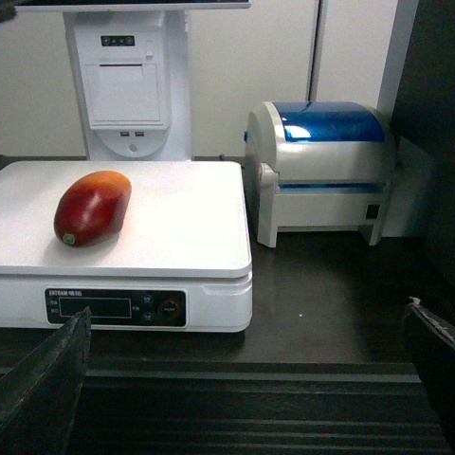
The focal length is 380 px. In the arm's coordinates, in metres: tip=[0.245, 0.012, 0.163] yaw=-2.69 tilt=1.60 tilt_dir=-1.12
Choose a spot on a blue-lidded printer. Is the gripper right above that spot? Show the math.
Blue-lidded printer: at (323, 171)
Going straight down, the gripper lands: below the image
Gap right in the image: about 0.131 m
Gap up in the image: about 0.372 m
Image right, in the arm's axes = (cos(yaw), sin(yaw)) = (cos(-2.69), sin(-2.69)) = (-0.900, -0.436)
Image up, in the arm's axes = (-sin(yaw), cos(yaw)) = (0.436, -0.900)
Move = gap right * image right + gap up * image up = 0.131 * (-0.900, -0.436) + 0.372 * (0.436, -0.900) = (0.044, -0.392) m
New position = tip + move = (0.245, 0.012) + (0.044, -0.392) = (0.289, -0.380) m
Length of the move = sqrt(0.044^2 + (-0.392)^2) = 0.394 m
Lined up (within 0.02 m)? 0.394 >= 0.02, so no
